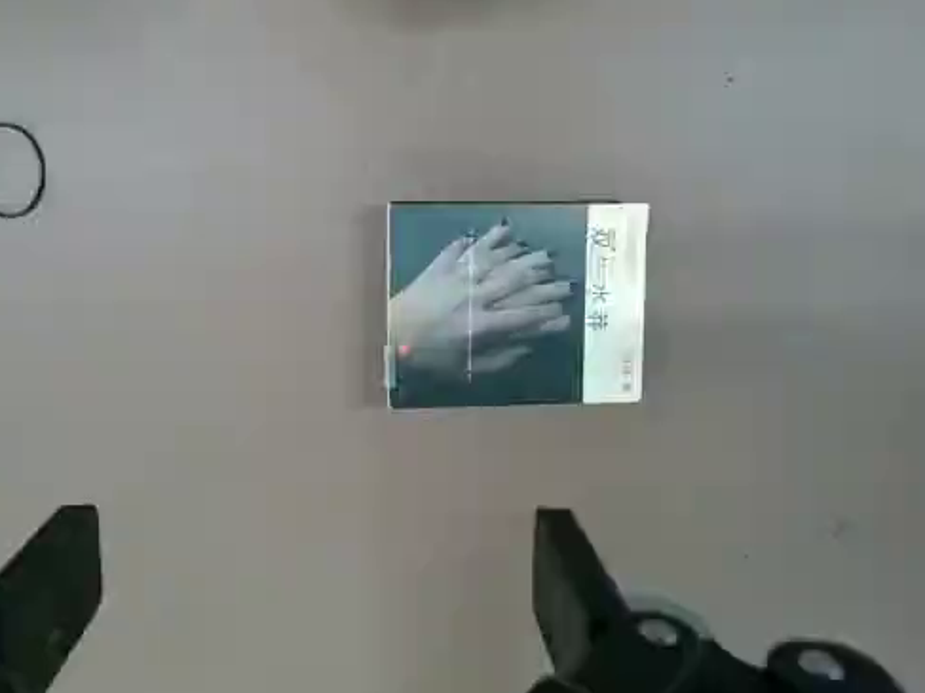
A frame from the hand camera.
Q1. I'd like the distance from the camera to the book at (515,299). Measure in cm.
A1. 59.4

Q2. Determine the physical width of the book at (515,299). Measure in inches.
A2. 8.2

